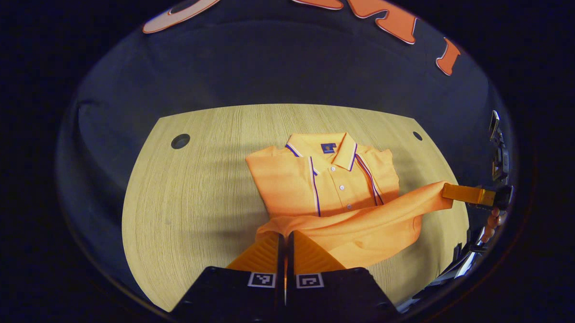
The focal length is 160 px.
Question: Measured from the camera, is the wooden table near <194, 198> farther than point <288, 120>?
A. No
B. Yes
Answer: A

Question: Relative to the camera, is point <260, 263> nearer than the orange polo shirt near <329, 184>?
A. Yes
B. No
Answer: A

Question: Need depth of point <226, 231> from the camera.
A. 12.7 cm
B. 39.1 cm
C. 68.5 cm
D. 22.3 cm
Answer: D

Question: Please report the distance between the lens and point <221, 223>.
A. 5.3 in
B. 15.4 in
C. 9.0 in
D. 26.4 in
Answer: C

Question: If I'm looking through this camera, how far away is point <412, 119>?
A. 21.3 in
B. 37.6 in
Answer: A

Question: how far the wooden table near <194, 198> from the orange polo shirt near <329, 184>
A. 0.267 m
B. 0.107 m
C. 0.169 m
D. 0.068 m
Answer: A

